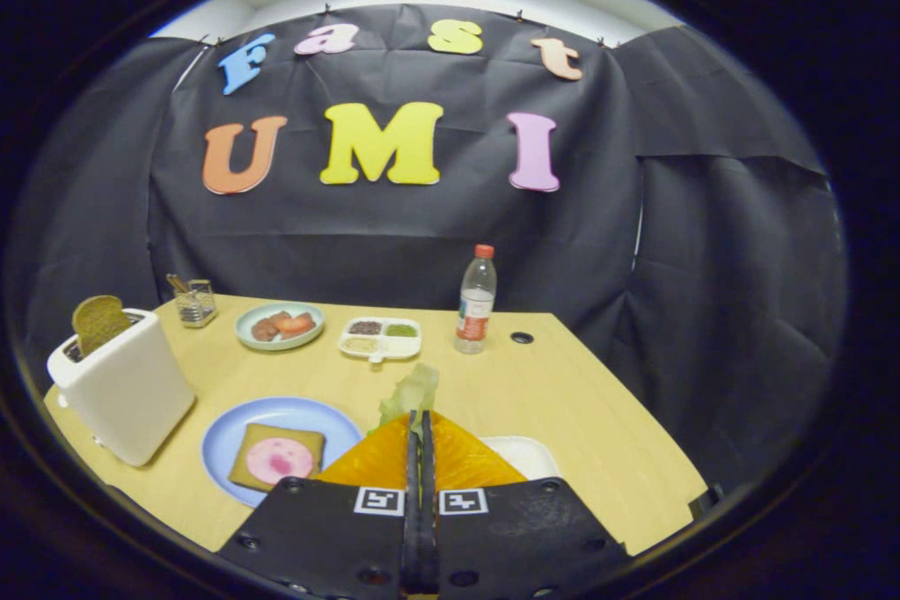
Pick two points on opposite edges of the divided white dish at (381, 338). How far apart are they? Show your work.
Physical size ≈ 16.4 cm
Edges: (339, 340), (420, 340)
Size in the image = 420 − 339 = 81 px
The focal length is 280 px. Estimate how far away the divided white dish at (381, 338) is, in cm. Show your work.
Distance = focal length × physical size / size in the image = 280 × 16.4 / 81 = 56.7 cm
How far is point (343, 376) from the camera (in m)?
0.440
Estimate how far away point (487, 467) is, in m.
0.082
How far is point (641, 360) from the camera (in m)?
0.736
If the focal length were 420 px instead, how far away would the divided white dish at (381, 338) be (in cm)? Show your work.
Distance = focal length × physical size / size in the image = 420 × 16.4 / 81 = 85.0 cm
